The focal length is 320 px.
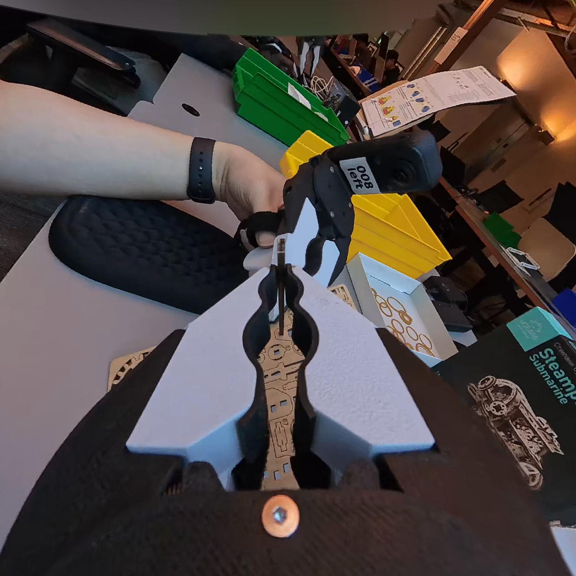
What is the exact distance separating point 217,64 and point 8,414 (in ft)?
3.21

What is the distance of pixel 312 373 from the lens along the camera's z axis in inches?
3.15

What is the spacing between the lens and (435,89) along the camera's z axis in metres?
1.13

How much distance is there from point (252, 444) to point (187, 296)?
9.34 inches

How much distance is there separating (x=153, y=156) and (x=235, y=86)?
2.007ft

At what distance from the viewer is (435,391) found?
0.07 meters

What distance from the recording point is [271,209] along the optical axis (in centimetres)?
27.6

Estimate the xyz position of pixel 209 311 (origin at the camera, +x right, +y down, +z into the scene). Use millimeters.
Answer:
(-26, 8, 102)

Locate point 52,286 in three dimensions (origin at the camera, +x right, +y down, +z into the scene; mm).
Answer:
(-183, 0, 244)

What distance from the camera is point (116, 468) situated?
0.194 feet

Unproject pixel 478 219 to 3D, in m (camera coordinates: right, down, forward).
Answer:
(1.295, -0.460, 2.195)

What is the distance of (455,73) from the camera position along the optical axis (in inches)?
46.66

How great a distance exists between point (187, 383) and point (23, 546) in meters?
0.04

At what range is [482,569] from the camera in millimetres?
44

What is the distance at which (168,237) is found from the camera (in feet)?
1.06

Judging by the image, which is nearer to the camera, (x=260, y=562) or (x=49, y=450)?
(x=260, y=562)

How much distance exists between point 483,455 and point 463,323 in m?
0.66

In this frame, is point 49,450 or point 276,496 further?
point 49,450

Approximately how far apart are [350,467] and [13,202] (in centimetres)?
147.0

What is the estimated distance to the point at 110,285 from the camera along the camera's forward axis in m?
0.27
